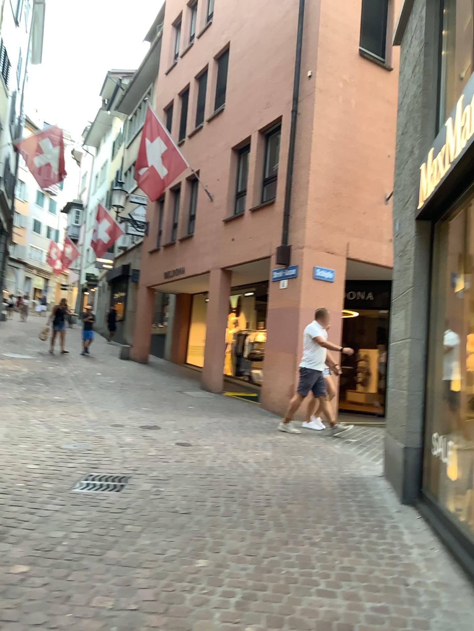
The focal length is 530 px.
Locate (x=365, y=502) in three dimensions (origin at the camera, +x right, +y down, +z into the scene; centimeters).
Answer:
(101, 153, 413)

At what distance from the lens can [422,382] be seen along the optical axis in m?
4.42

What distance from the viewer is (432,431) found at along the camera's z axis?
4324 millimetres

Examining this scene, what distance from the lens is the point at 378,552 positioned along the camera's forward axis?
3.16 metres

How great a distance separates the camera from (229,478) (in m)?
4.52

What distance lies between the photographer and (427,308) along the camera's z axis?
4434mm

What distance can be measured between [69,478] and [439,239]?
3.66 m

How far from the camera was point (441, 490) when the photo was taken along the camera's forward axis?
3.97m

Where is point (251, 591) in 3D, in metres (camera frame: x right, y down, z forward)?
(0.08, 1.40, 2.60)

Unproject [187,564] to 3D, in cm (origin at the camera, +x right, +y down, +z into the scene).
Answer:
(-26, 139, 285)

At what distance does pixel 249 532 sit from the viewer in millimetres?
3359

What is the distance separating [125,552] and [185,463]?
1.92 metres

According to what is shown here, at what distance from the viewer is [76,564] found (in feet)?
9.12

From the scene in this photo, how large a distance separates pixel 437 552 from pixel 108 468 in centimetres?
269

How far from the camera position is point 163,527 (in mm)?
3340
